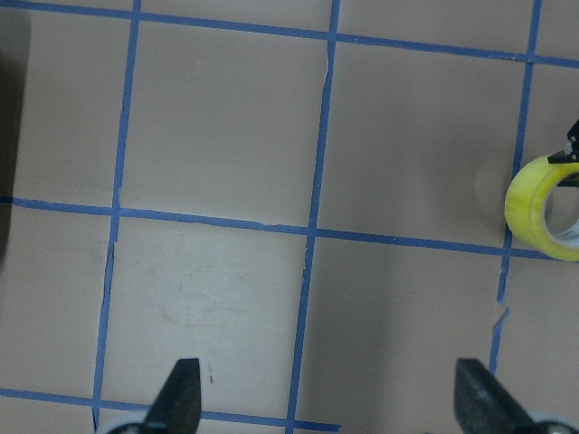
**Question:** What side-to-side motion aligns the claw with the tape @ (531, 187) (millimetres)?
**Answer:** 238 mm to the right, more or less.

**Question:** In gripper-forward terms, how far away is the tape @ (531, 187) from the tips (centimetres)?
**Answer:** Around 29.3 cm to go.

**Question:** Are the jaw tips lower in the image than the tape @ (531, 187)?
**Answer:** Yes.

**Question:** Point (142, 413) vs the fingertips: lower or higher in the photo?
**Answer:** Point (142, 413) is lower in the photo.

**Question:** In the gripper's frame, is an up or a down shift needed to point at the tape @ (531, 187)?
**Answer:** Move up.

